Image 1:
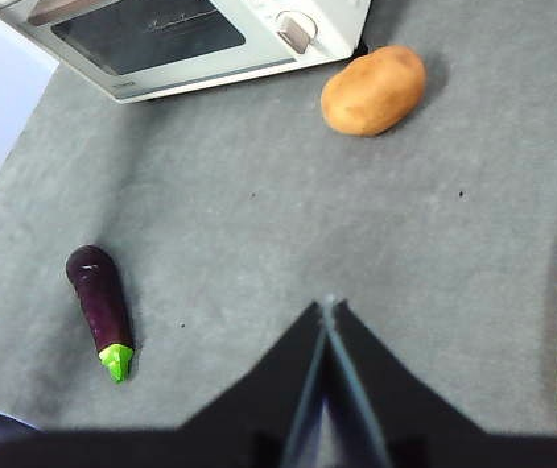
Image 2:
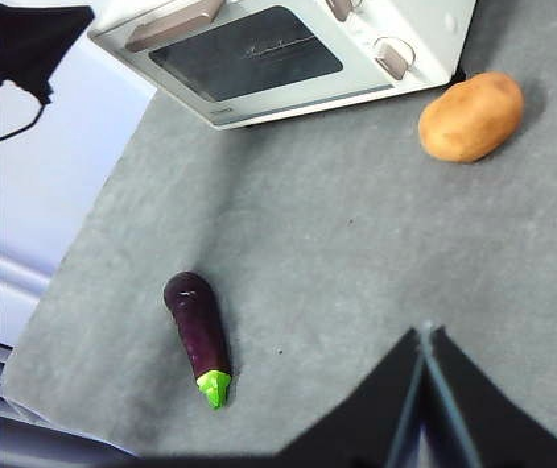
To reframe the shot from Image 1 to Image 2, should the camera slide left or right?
left
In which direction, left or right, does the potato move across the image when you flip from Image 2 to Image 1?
left
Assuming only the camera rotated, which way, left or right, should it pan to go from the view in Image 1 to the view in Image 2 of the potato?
left
